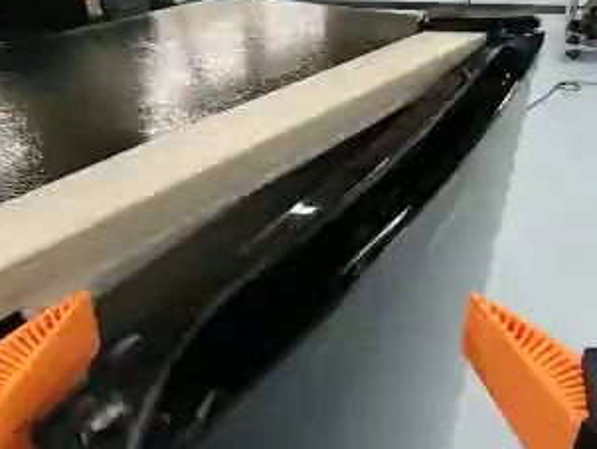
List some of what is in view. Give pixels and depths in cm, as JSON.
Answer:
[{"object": "pale strip", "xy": [206, 171], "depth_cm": 22.9}, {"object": "fridge", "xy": [127, 82], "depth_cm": 34.3}]

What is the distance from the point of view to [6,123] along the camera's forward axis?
286 millimetres

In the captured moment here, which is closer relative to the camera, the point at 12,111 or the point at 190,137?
the point at 190,137

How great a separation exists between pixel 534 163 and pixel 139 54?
6.054ft

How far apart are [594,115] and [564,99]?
0.220m

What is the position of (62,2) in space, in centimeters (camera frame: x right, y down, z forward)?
(-176.8, -165.9, 338.7)

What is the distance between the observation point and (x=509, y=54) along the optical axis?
1.226 ft

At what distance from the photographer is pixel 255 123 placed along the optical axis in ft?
0.882

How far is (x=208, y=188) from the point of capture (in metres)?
0.230

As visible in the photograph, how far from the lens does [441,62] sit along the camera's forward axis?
364 mm

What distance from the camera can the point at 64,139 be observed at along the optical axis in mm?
262

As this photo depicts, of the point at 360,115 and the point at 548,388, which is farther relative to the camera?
the point at 360,115

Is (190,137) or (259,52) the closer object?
(190,137)

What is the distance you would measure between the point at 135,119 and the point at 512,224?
1498 mm

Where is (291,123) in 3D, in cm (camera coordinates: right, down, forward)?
(-0.4, -5.8, 26.8)

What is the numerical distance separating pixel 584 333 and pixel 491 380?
1205 mm

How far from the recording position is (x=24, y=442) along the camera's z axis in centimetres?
13.2

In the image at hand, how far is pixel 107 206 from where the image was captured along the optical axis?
20.3 cm
